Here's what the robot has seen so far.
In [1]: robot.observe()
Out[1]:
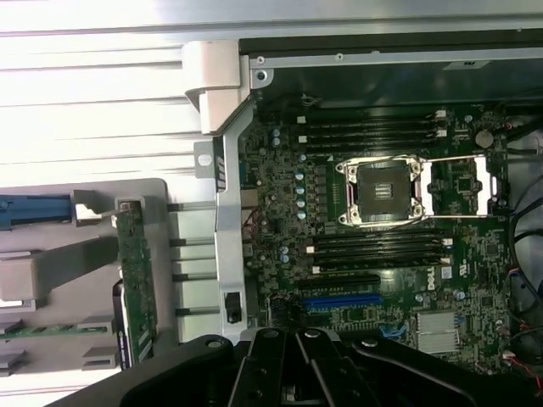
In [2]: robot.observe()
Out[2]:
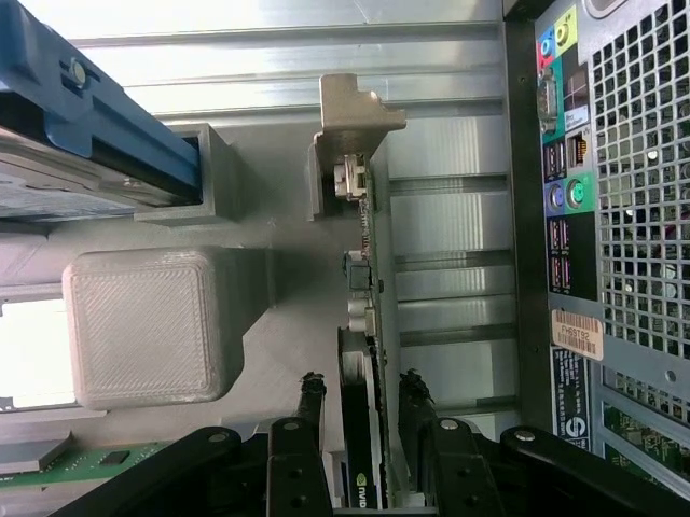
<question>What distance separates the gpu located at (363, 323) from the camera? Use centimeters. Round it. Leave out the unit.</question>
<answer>15</answer>
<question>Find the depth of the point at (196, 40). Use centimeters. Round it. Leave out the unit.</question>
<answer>21</answer>
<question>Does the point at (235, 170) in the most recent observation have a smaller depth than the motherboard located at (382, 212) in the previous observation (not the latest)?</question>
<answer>yes</answer>
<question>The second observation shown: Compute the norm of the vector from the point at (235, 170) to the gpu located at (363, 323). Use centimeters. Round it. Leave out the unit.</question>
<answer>11</answer>
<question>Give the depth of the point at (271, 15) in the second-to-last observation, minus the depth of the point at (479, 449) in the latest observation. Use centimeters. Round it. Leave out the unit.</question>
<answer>28</answer>
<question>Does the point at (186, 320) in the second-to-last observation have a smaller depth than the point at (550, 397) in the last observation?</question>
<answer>no</answer>
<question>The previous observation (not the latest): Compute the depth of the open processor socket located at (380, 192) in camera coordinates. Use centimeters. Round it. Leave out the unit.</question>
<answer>36</answer>
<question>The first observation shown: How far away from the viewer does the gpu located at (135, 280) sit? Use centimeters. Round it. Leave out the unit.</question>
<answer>31</answer>
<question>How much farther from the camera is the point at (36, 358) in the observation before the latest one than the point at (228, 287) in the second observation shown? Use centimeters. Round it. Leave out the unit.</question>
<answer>29</answer>
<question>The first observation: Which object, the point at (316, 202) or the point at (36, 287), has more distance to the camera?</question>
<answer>point at (316, 202)</answer>
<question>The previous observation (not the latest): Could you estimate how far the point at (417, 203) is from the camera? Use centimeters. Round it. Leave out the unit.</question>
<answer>36</answer>
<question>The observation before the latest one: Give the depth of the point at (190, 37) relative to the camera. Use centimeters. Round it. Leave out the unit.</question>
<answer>37</answer>
